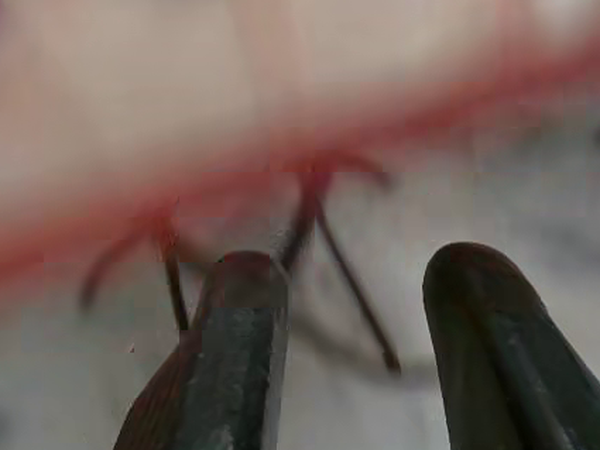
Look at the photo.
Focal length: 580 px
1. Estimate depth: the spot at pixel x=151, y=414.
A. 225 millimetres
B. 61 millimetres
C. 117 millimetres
B.
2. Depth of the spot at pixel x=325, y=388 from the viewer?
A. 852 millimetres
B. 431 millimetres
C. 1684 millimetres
A.
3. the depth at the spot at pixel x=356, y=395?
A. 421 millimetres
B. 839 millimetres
B.
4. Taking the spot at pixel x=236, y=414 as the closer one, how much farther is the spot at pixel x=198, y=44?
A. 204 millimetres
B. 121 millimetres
B.
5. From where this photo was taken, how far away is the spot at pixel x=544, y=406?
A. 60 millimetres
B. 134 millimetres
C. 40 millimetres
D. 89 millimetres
A.
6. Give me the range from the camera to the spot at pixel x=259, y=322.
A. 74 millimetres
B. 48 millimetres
A.
